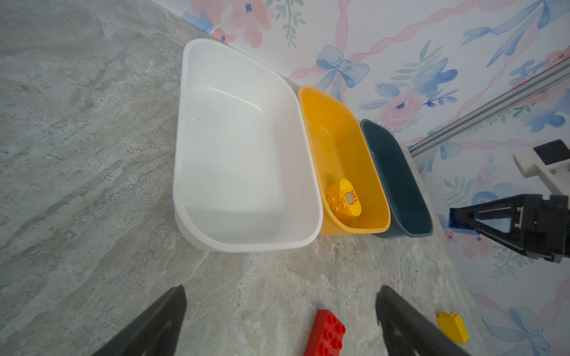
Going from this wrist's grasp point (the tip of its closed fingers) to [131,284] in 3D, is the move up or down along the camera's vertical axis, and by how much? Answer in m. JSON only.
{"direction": "down", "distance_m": 0.029}

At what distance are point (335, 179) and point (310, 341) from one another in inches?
9.88

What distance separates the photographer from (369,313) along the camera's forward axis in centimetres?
30.9

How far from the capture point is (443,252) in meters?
0.56

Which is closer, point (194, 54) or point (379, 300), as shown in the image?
point (379, 300)

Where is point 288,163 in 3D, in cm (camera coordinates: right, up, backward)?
(1.2, 2.7, -30.0)

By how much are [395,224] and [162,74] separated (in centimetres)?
41.6

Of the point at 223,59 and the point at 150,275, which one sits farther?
the point at 223,59

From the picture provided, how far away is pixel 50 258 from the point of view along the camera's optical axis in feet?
0.49

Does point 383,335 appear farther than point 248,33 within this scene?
No

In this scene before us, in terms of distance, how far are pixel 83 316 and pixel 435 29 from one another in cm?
68.1

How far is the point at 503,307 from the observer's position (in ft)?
1.80

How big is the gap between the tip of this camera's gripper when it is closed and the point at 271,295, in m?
0.16

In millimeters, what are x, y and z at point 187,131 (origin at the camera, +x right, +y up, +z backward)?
(-117, 60, -251)

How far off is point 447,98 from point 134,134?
781mm

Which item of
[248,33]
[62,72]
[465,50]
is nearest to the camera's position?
[62,72]

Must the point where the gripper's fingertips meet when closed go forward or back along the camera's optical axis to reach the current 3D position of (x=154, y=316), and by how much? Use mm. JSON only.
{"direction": "back", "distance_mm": 21}

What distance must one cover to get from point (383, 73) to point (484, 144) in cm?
44.1

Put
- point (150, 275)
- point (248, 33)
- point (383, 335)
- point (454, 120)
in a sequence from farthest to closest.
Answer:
point (454, 120), point (248, 33), point (150, 275), point (383, 335)

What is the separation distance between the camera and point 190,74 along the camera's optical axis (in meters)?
0.26

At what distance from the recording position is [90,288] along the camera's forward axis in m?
0.15

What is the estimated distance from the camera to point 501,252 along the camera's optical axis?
1.867 feet

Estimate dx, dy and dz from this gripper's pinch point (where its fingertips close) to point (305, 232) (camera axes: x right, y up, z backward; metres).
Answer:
(0.030, -0.003, -0.136)

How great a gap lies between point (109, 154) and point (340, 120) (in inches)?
14.96

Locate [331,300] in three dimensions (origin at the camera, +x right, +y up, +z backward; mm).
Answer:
(71, -154, -278)

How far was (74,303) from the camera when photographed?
14.7 centimetres

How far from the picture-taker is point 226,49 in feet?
0.85
